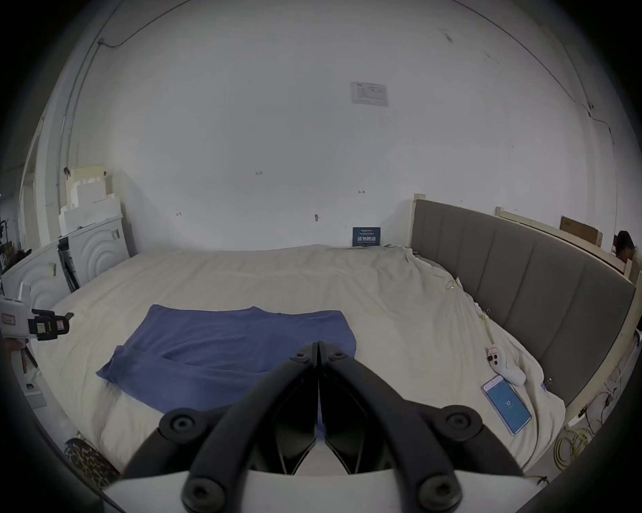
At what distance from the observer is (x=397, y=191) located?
1.105 meters

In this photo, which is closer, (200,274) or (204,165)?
(200,274)

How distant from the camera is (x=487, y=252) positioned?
1.541ft

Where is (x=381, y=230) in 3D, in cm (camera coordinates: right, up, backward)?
(38.3, 16.8, -118.8)

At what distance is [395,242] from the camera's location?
1.214 m

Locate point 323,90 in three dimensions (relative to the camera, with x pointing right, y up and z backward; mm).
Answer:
(12, 988, -886)

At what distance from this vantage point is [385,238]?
47.52 inches

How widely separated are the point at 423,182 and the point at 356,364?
51.07 inches

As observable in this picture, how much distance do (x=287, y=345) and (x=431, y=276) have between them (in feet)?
1.989

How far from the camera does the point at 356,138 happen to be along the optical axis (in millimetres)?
999

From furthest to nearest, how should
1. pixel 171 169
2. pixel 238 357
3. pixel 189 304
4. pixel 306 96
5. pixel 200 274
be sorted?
pixel 171 169, pixel 306 96, pixel 200 274, pixel 189 304, pixel 238 357

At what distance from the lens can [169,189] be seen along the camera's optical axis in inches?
41.90

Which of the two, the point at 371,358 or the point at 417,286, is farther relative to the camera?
the point at 417,286

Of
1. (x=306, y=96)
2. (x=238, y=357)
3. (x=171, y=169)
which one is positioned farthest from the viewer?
(x=171, y=169)

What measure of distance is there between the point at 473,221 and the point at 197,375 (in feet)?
3.042

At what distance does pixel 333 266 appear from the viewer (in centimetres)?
86.5

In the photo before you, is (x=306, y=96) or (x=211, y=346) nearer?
(x=211, y=346)

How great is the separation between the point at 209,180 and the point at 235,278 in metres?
0.745

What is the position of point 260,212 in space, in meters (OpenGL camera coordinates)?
(-0.375, 0.271, -1.145)

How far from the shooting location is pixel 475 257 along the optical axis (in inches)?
20.84

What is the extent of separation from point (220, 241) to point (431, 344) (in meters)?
1.283

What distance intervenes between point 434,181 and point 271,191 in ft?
3.420

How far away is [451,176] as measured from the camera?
41.60 inches
